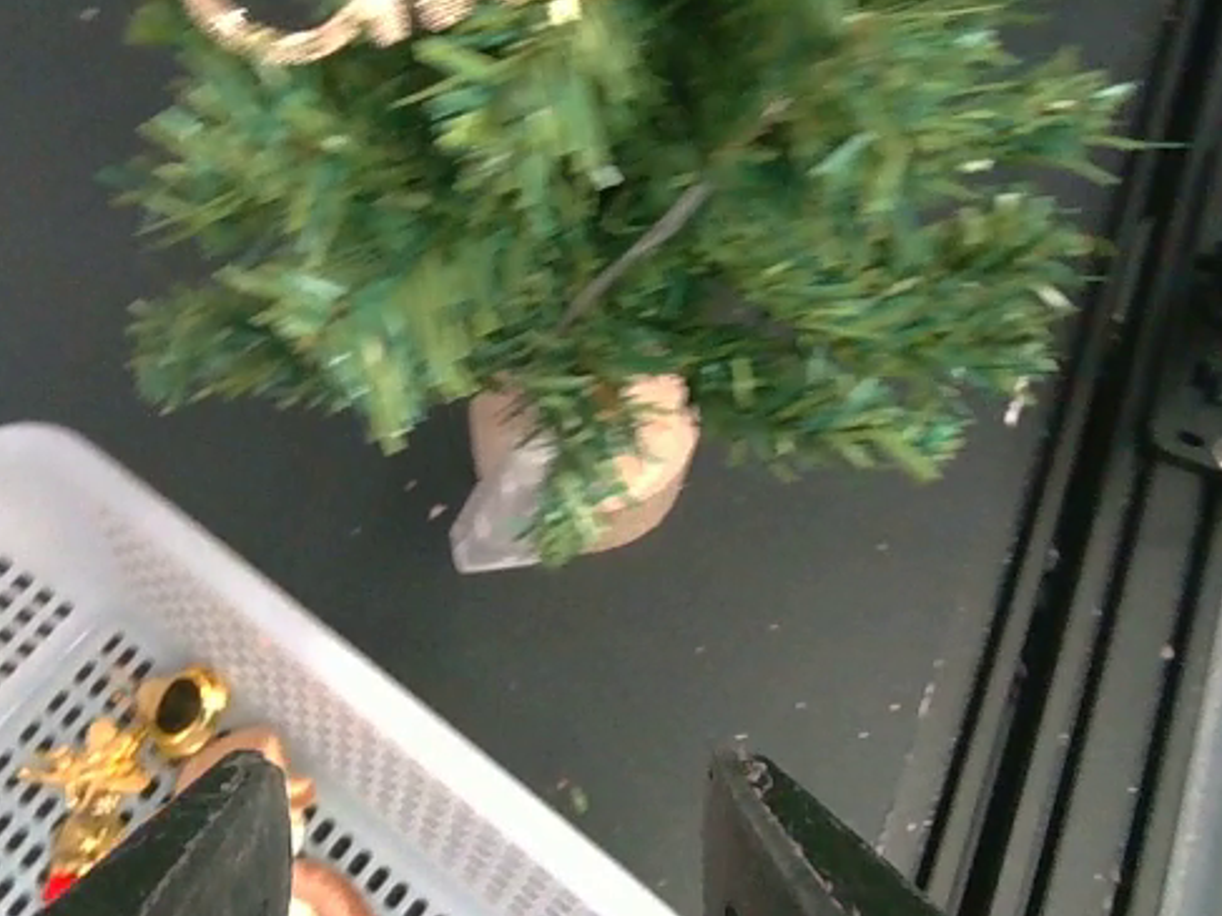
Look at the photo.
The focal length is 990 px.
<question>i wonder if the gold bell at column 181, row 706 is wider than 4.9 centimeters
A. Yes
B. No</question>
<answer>B. No</answer>
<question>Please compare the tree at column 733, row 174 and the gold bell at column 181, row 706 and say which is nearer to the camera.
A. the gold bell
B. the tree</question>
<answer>B. the tree</answer>
